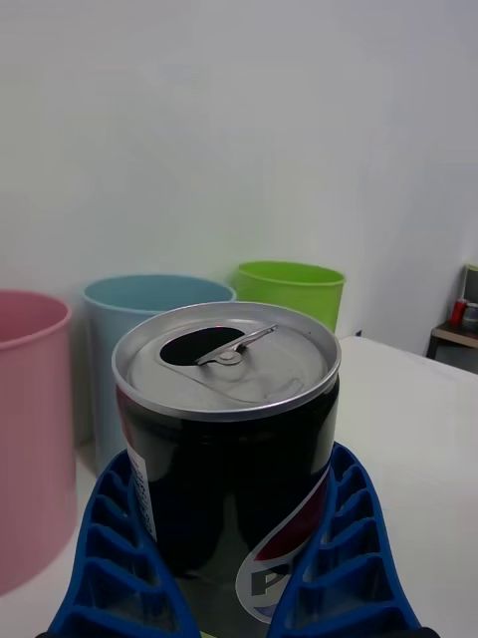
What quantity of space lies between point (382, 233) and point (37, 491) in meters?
0.89

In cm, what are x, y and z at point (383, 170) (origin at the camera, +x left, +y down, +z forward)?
(-32.6, -33.4, 86.7)

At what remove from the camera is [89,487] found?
44.7 centimetres

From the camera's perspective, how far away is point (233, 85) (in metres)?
0.53

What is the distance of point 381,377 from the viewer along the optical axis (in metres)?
0.78

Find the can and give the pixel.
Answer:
[226, 432]

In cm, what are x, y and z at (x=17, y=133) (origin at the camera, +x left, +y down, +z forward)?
(21.0, -18.0, 37.0)

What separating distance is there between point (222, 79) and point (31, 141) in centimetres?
26.5

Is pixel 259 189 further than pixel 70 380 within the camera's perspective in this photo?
Yes

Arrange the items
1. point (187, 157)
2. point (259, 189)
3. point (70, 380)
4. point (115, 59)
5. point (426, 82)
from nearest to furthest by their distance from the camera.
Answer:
point (70, 380) → point (115, 59) → point (187, 157) → point (259, 189) → point (426, 82)

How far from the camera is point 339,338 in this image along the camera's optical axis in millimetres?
958

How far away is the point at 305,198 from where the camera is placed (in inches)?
27.59

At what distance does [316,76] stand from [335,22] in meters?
0.09

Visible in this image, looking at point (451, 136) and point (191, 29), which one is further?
point (451, 136)

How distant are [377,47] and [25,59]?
2.099 feet

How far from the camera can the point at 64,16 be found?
371 mm

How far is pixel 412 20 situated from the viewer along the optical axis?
77.4cm

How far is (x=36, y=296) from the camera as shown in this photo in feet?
1.26
